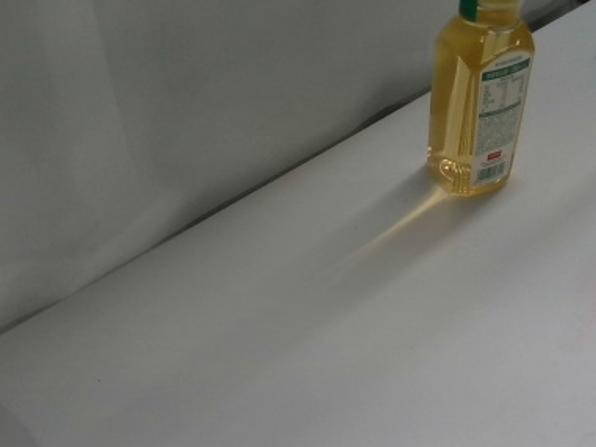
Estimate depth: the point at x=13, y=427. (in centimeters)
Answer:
Roughly 46.5 cm
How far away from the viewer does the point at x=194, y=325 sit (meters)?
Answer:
Roughly 0.503 m
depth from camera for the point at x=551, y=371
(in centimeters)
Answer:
Roughly 43.4 cm
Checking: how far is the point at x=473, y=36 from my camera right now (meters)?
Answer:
Roughly 0.463 m
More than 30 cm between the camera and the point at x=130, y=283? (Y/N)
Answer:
Y
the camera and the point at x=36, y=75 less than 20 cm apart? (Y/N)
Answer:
N
